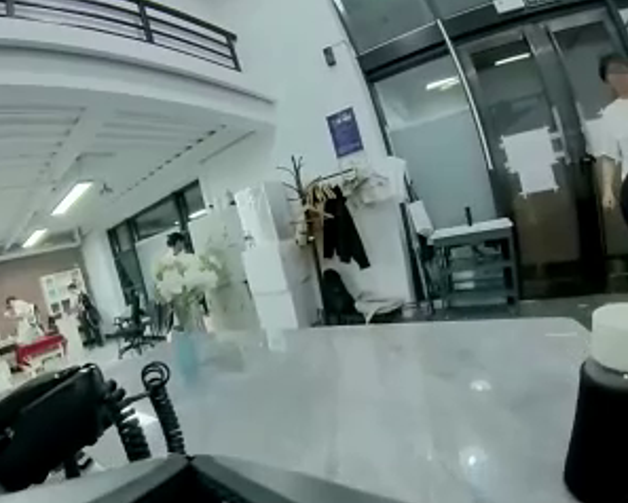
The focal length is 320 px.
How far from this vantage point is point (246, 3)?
10.414 feet

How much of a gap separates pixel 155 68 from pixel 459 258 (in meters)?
3.089

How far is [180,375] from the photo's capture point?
65.5 centimetres

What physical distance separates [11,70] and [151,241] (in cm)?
281.8

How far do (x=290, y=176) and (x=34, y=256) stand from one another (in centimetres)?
348.6

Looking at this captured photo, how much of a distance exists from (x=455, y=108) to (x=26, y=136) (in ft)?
12.401

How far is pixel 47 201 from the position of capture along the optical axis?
2.829 metres

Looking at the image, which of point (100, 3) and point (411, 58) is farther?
point (411, 58)

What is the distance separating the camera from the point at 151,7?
232.5cm

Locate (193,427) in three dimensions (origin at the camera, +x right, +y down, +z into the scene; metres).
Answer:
(-0.165, 0.264, 0.406)

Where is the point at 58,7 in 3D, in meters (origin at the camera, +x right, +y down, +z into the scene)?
(-1.646, -1.904, 1.556)

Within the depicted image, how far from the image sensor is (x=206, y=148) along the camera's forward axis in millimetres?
3556

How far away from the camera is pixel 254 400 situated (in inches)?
19.19

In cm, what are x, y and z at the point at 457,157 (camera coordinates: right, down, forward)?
(134.5, -85.9, 304.0)

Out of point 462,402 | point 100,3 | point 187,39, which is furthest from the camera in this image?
point 187,39

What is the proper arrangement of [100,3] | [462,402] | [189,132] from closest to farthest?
1. [462,402]
2. [100,3]
3. [189,132]

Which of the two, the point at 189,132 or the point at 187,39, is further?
the point at 189,132

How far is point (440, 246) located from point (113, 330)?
4.004m

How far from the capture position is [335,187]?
3.025 metres

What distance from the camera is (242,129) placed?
3.288 metres

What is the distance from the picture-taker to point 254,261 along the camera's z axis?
317.3 cm

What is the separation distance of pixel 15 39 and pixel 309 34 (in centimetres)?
264.7

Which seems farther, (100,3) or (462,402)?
(100,3)
